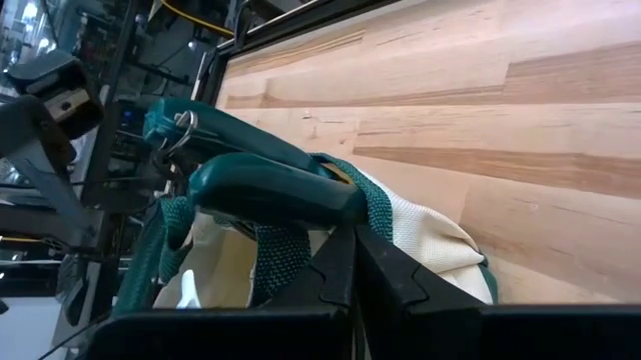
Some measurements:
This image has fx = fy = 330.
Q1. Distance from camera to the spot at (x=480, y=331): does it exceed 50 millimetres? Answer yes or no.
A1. No

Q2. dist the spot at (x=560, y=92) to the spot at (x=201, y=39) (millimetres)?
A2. 4527 millimetres

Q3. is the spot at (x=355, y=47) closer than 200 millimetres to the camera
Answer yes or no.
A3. No

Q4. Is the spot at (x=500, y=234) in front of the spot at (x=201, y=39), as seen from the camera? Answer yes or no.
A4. Yes

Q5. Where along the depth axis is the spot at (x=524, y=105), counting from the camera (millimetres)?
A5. 184 millimetres

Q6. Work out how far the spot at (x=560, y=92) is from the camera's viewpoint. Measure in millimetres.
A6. 171 millimetres

